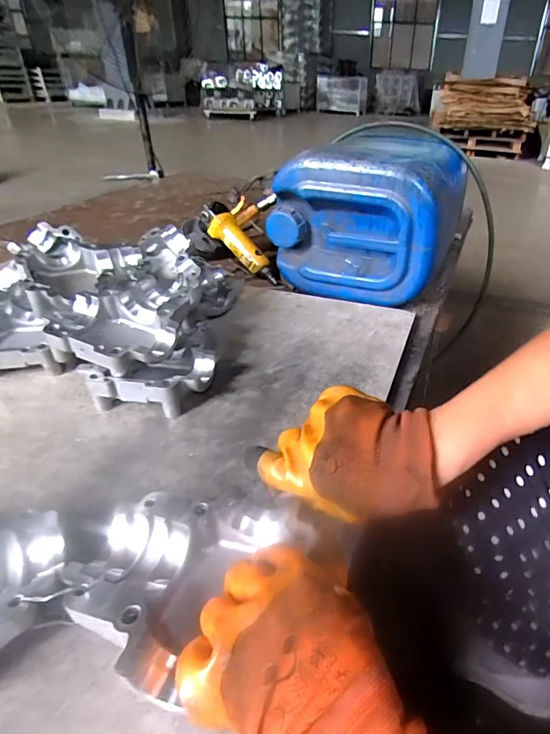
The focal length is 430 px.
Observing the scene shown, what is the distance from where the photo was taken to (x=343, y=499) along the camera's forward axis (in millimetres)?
305

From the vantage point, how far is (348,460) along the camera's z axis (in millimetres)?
309

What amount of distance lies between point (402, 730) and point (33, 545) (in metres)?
0.269

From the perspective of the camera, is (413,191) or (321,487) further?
(413,191)

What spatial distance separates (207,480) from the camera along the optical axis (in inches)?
16.56

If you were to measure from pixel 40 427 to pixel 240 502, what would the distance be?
0.885ft

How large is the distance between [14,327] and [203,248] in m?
0.372

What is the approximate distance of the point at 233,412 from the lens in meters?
0.503

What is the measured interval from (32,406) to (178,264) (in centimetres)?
25.1

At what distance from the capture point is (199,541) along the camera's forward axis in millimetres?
336

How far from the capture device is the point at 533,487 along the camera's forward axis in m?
0.388

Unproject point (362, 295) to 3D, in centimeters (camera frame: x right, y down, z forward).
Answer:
(16.1, -12.9, 73.1)

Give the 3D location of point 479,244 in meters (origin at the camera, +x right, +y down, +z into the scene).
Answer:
(1.087, -0.654, 2.082)

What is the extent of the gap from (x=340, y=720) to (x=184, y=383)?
345 mm

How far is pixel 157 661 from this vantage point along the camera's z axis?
0.270 m

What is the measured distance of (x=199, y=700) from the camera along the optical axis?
0.226 m

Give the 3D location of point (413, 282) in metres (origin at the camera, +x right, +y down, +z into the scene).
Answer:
(0.237, -0.144, 0.680)

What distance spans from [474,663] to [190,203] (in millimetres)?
1293

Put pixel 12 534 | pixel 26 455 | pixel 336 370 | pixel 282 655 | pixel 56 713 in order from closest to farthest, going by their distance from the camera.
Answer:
pixel 282 655 → pixel 56 713 → pixel 12 534 → pixel 26 455 → pixel 336 370

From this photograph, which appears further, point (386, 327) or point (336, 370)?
point (386, 327)

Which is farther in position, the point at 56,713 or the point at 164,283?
the point at 164,283

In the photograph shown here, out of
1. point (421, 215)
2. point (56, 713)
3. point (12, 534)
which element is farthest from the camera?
point (421, 215)

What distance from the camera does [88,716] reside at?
0.277 m
